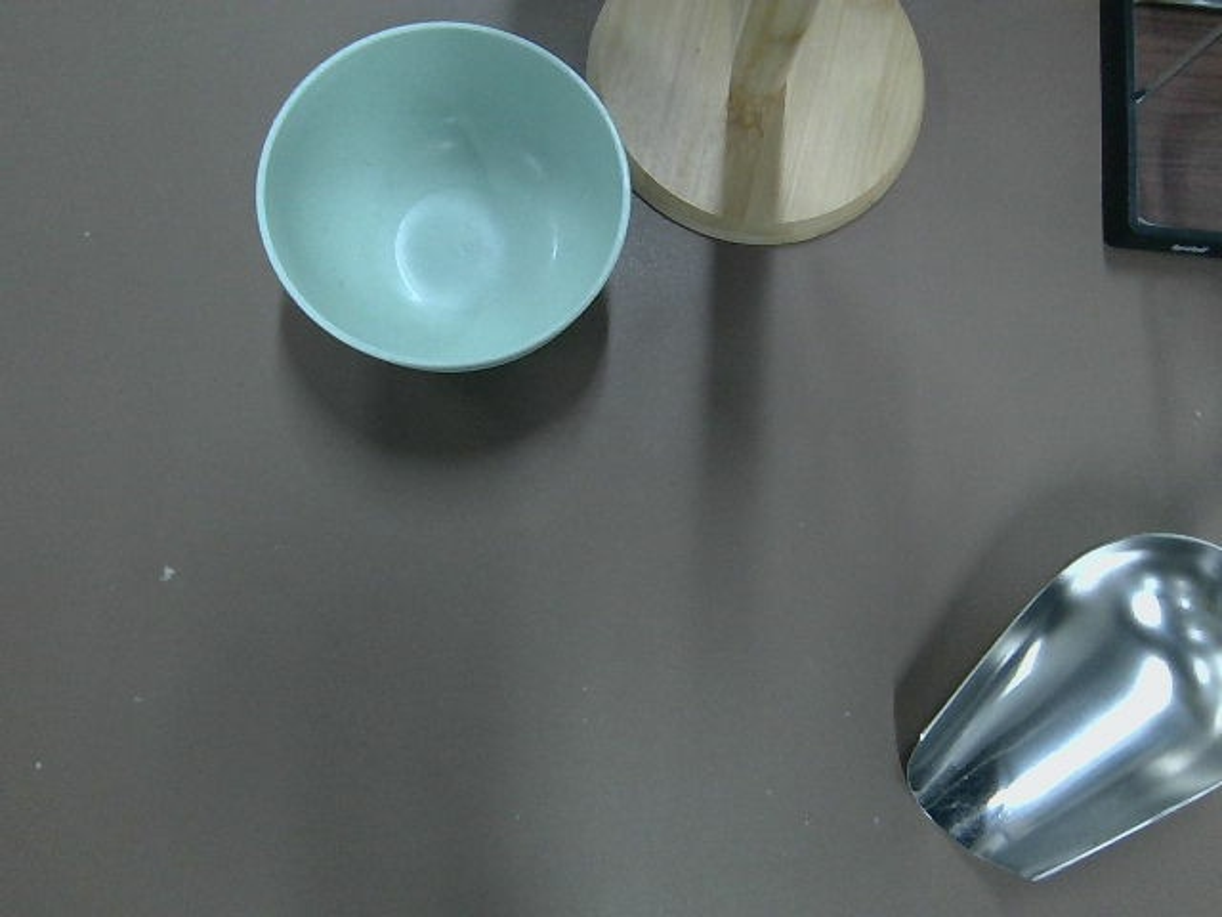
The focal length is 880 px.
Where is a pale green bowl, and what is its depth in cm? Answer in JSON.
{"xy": [445, 190], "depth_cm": 36.8}
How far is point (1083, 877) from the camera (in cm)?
35.0
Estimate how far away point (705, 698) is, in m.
0.352
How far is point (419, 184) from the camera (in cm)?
36.5
